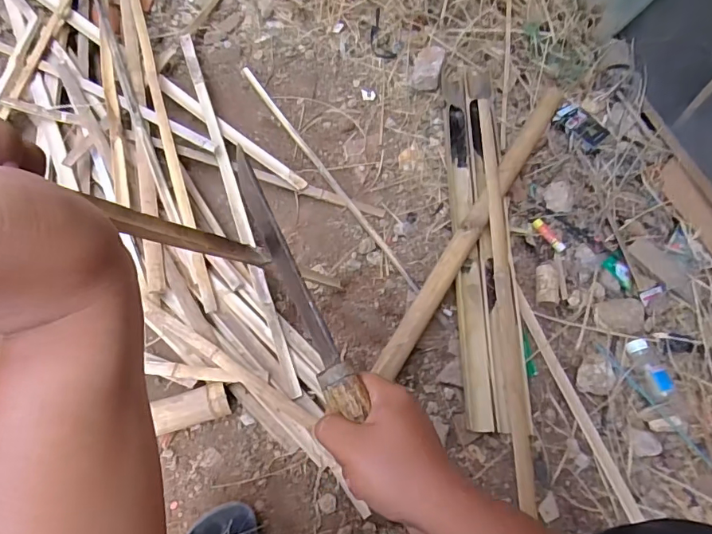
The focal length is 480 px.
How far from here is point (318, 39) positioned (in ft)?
3.729

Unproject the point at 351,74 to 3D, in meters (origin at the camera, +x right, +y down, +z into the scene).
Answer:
(-0.010, -0.448, 1.111)

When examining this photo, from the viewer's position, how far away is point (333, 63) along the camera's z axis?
3.658ft

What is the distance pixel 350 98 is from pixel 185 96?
35.3cm

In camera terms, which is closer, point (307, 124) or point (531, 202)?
point (531, 202)

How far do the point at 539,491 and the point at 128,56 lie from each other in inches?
42.81

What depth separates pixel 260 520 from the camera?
65.2cm

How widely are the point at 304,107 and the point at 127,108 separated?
0.357m

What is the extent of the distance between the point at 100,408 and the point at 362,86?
1.029m

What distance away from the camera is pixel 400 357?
70.7 centimetres

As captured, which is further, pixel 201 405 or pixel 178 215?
pixel 178 215

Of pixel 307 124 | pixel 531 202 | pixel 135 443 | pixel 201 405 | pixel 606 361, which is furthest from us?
pixel 307 124

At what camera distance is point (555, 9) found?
115.1 centimetres

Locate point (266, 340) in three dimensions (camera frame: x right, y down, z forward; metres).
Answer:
(-0.137, 0.113, 0.729)

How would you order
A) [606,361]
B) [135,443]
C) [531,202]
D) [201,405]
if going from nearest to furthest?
1. [135,443]
2. [201,405]
3. [606,361]
4. [531,202]

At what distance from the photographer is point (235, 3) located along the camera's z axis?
1169 mm

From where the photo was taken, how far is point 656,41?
3.388 feet

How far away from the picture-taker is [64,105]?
0.928m

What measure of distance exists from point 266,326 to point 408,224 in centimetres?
34.1

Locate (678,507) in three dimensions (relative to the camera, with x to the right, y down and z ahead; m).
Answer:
(0.469, 0.349, 0.693)

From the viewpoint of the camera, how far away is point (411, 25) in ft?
3.809

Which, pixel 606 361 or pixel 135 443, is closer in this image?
pixel 135 443

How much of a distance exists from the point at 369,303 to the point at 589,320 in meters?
0.380
